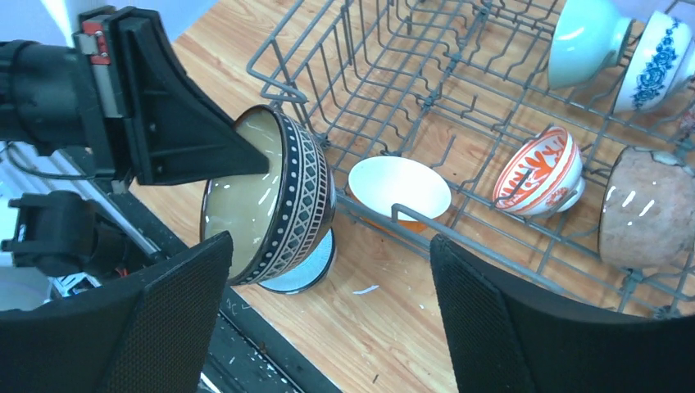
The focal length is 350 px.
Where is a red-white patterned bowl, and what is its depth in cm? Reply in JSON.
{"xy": [556, 173], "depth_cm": 35.7}
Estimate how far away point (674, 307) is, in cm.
37.7
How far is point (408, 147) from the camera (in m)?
0.51
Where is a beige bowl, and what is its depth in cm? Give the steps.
Position in the image: (647, 212)
Endpoints: (646, 149), (646, 267)
Size in pixels = 267 - 149 = 118 px
Real size: about 11.4 cm
Distance from the camera = focal length * real size / size in pixels = 350 * 11.4 / 118 = 33.8 cm
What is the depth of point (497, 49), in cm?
56.4
